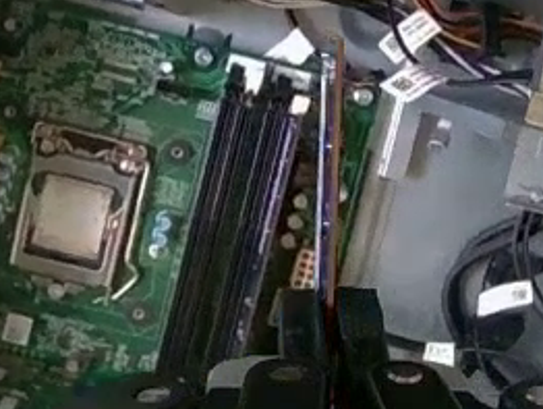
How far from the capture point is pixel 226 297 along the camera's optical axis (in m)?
0.370

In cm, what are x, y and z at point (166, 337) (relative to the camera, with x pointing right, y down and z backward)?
(-4.7, 5.8, -37.5)

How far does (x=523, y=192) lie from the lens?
12.98 inches

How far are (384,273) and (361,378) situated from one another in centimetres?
27.2

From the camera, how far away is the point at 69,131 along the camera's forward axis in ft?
1.169

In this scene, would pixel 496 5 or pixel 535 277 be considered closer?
pixel 496 5

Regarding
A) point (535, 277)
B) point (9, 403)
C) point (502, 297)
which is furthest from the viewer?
point (535, 277)

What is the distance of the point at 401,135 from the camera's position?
372mm

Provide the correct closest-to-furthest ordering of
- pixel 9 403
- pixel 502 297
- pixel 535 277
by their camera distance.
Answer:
pixel 9 403
pixel 502 297
pixel 535 277

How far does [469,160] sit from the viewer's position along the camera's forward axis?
1.268ft

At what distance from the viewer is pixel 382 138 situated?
1.230 feet

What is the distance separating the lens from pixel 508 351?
1.260 feet

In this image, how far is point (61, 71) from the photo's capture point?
1.159 ft

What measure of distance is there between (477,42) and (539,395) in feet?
0.823

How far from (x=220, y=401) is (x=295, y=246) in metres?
0.243

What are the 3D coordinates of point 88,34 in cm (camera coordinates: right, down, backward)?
(-8.0, -7.4, -35.1)

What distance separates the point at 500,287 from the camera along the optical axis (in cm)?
36.3

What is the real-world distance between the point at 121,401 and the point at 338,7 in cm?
28.0

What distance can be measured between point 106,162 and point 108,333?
0.257 ft

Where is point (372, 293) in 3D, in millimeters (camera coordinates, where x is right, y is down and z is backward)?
(20, 17, -166)

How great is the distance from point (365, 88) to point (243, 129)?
2.24 inches

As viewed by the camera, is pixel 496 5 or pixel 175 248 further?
pixel 175 248
